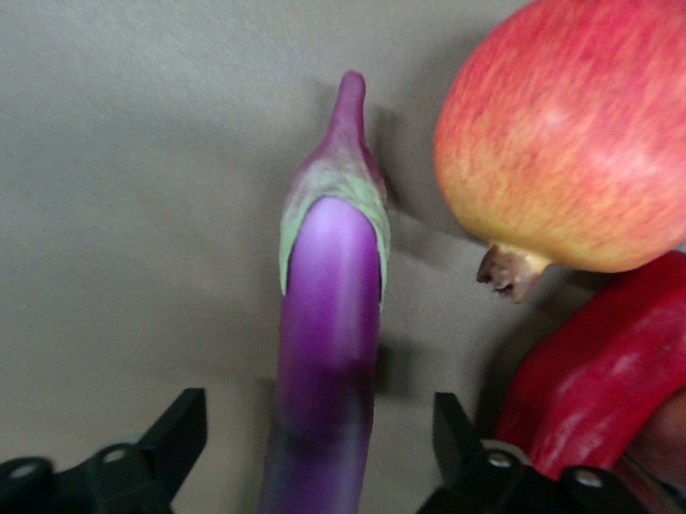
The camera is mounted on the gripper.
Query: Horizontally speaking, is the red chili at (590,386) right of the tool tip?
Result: yep
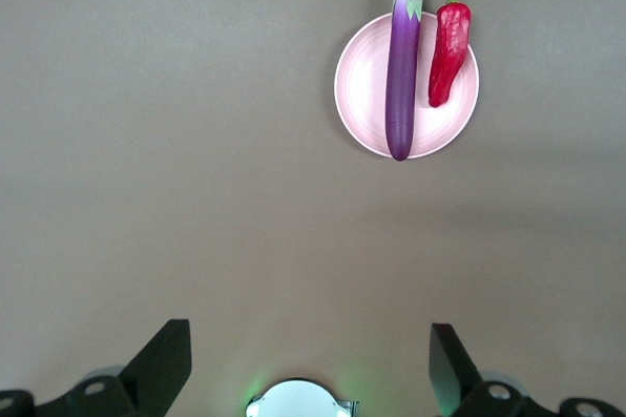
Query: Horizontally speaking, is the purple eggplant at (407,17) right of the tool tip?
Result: yep
